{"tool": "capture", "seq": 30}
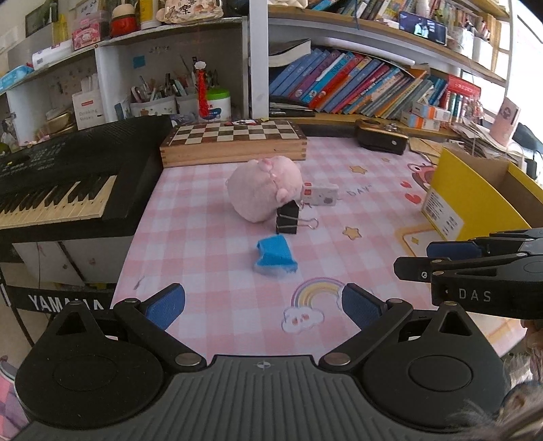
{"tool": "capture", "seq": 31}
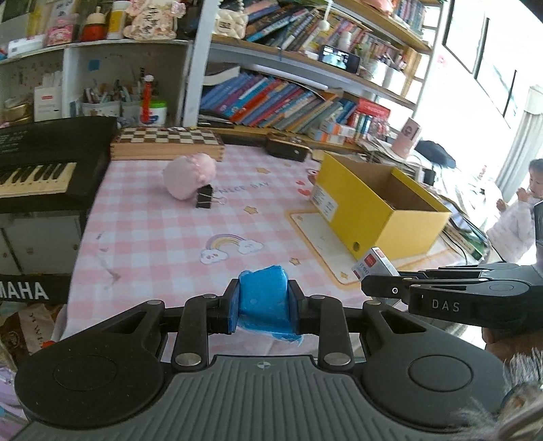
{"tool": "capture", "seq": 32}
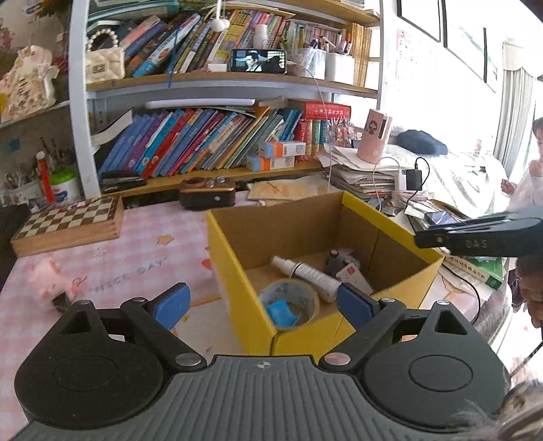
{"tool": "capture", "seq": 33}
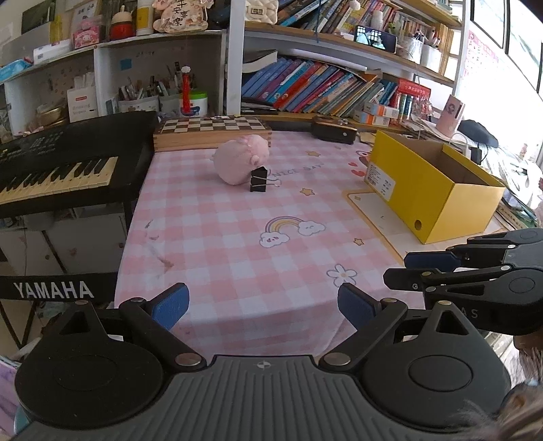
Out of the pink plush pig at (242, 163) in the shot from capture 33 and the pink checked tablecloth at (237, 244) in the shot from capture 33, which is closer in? the pink checked tablecloth
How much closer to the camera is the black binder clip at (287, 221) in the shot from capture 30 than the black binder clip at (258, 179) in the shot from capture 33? 112 mm
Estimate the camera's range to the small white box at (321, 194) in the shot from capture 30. roughly 365 mm
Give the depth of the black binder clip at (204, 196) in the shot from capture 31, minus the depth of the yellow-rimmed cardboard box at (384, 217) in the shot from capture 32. 97 mm
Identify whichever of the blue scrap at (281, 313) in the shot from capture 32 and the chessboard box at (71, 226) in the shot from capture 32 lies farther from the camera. the chessboard box
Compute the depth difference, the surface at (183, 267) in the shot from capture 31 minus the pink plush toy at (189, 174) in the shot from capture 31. roughly -69 mm
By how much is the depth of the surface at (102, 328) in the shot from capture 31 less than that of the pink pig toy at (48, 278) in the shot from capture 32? 174 mm
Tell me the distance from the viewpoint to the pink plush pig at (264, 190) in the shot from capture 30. roughly 279 mm
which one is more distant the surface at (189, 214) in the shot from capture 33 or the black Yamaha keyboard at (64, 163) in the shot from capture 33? the black Yamaha keyboard at (64, 163) in the shot from capture 33
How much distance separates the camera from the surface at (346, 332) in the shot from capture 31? roughly 73 mm
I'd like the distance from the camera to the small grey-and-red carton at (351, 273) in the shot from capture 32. roughly 347 mm
